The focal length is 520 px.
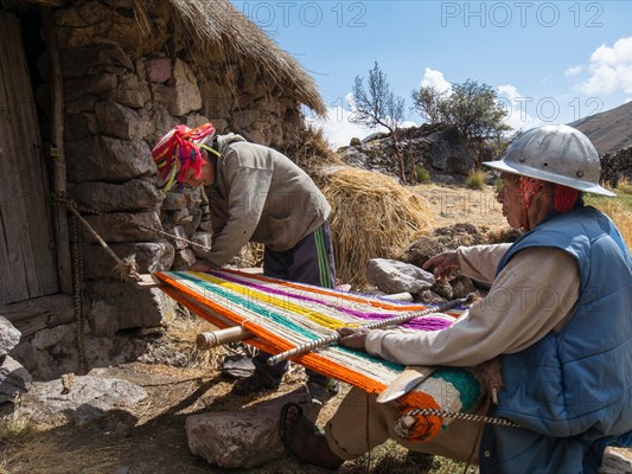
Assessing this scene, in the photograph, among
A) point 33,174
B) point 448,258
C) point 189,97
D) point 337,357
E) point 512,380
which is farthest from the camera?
point 189,97

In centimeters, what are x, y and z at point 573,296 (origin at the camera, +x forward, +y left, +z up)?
(131, -65, -15)

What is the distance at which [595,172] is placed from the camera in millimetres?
1454

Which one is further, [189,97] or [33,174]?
[189,97]

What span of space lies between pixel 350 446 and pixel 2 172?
8.16 feet

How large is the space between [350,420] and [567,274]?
94 cm

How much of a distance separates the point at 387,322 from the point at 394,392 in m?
0.58

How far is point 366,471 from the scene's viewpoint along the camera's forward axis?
2077 mm

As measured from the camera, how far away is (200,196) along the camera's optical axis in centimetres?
405

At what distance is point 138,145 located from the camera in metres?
3.27

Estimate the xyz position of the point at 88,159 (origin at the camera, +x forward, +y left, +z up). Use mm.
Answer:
(3211, 1406, 480)

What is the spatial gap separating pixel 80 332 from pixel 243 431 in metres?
1.58

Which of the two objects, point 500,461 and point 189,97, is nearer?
point 500,461

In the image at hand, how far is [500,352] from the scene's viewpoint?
4.44 ft

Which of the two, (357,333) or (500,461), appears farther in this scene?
(357,333)

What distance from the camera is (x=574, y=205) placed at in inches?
58.9

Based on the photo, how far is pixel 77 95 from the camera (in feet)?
10.5

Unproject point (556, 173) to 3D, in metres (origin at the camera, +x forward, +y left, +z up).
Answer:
(1.45, -0.68, 0.18)

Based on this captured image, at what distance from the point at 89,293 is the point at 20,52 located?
5.05 ft

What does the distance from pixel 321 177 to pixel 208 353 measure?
278 centimetres

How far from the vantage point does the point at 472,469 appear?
2083 mm

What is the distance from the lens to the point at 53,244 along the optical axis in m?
3.31

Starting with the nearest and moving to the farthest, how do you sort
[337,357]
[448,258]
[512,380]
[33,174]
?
[512,380] → [337,357] → [448,258] → [33,174]
